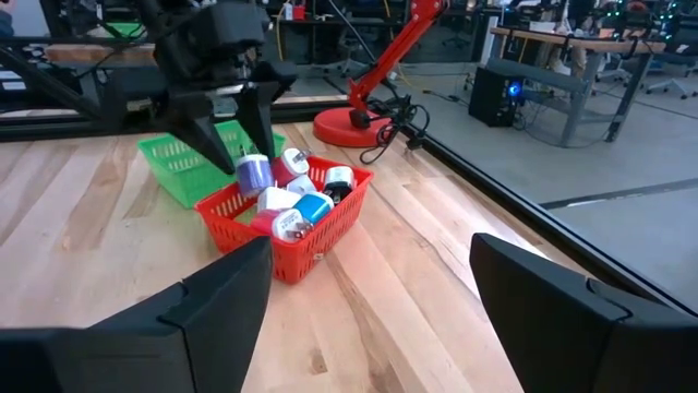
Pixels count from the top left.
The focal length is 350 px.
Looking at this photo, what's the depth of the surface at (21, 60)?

roughly 52.1cm

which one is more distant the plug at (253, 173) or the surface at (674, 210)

the surface at (674, 210)

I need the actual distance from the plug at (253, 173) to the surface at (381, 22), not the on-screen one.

roughly 381.9cm

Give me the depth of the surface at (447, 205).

roughly 44.6cm

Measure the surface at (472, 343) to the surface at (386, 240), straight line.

roughly 13.6cm

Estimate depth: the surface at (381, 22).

roughly 368.7cm

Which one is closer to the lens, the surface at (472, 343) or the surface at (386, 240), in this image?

the surface at (472, 343)

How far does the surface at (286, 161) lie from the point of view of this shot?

roughly 36.2cm

